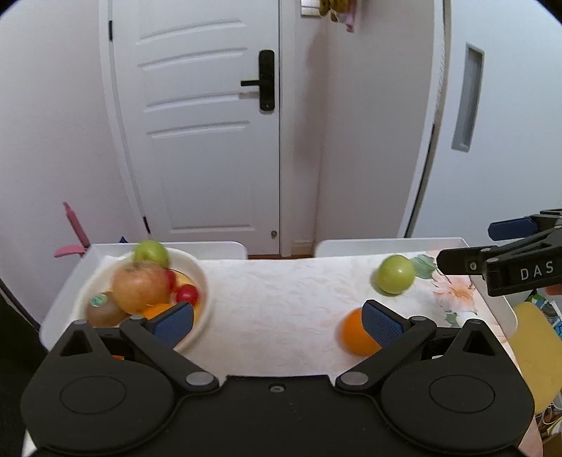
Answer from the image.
> Which is further off, the spot at column 398, row 179 or the spot at column 217, row 373?
spot at column 398, row 179
> How far away does the spot at column 221, row 166 sit from the point where this was shot? (in cm) Round it.
119
> What's the distance to the spot at column 229, row 250 from the camera position? (in cm) Round it.
39
> I need to know if the spot at column 110, row 260 is closer than 30 cm to the camera.
no
